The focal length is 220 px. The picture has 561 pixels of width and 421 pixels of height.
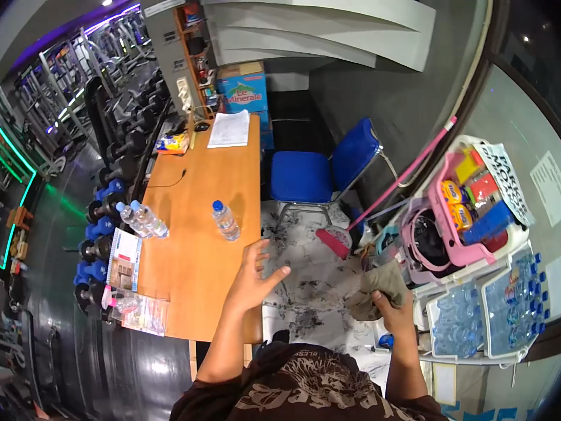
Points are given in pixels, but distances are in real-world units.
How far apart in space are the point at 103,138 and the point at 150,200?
1045 mm

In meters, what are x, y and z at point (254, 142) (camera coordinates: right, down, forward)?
(-0.139, -0.373, 1.141)

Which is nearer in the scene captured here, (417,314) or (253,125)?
(417,314)

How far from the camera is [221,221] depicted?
0.701 meters

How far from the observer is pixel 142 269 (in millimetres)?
786

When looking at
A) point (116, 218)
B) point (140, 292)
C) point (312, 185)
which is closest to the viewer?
point (140, 292)

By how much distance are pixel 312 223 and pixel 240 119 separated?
1.008 metres

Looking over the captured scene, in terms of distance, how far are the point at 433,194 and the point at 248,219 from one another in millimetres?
742

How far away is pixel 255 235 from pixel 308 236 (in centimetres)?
89.8

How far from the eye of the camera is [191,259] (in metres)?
0.791

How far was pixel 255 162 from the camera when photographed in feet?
3.529

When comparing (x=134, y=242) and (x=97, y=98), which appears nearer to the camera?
(x=134, y=242)

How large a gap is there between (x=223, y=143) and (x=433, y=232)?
1195mm

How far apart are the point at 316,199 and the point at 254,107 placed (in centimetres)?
99.3

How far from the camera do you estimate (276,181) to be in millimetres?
1426

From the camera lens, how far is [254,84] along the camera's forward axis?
150.0 centimetres

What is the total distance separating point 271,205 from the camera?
6.934 feet

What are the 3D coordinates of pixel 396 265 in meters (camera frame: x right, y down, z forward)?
(0.200, 0.093, 0.325)

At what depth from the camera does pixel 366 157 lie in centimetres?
108.7

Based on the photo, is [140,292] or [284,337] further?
[284,337]

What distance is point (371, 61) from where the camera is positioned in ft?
3.587

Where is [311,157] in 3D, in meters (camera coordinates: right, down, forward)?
(0.214, -0.359, 1.439)

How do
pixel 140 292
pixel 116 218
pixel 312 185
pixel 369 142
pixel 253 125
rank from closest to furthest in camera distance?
1. pixel 140 292
2. pixel 116 218
3. pixel 369 142
4. pixel 253 125
5. pixel 312 185
